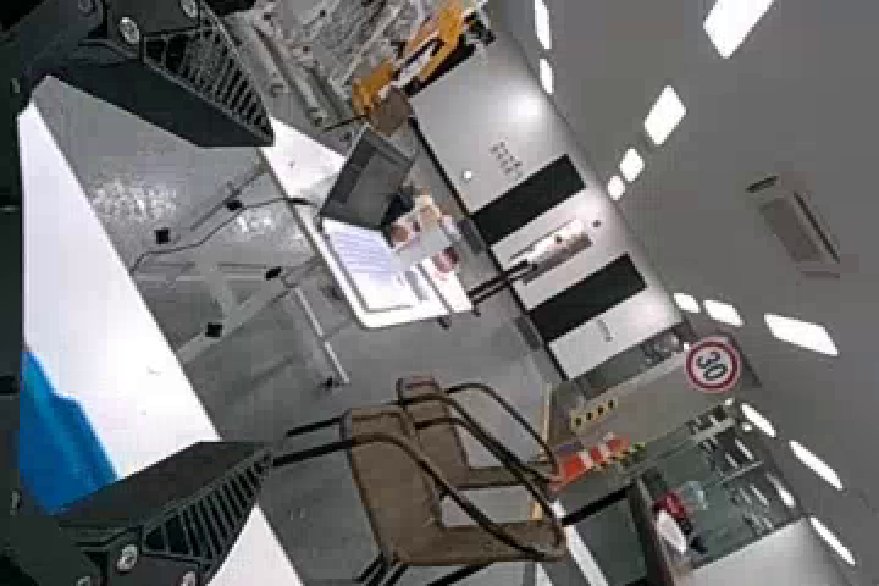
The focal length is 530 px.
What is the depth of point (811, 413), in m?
6.149
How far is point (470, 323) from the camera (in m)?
5.824
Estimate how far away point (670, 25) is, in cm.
402.1
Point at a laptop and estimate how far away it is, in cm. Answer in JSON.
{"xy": [377, 164], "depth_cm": 130.1}
